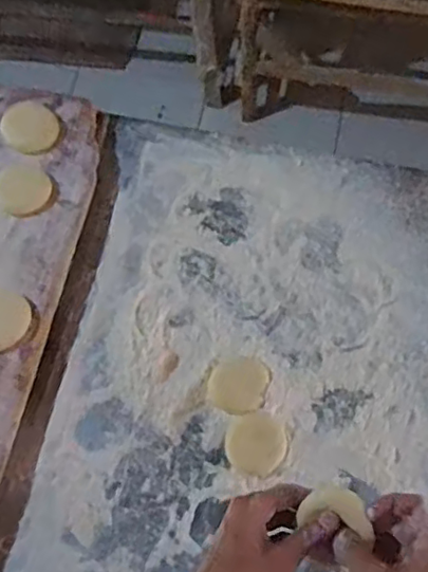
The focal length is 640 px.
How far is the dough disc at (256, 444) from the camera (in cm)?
59.7
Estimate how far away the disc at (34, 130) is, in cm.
69.2
